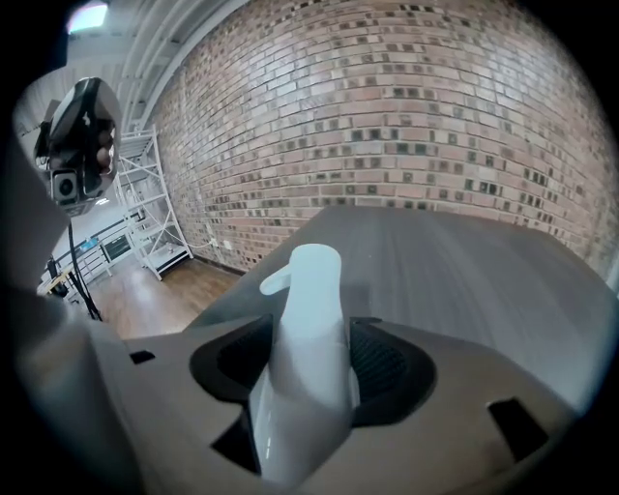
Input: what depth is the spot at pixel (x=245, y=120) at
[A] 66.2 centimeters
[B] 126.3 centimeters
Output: [A] 66.2 centimeters
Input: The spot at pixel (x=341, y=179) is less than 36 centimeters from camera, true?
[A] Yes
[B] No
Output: [B] No
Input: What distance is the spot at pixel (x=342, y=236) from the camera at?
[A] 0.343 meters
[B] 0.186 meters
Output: [A] 0.343 meters
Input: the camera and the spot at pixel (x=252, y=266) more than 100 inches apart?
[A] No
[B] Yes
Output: [A] No
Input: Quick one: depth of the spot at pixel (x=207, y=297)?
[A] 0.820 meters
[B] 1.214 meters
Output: [B] 1.214 meters
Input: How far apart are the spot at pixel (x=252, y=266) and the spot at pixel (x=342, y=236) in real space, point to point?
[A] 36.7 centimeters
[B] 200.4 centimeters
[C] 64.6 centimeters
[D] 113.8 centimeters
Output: [D] 113.8 centimeters
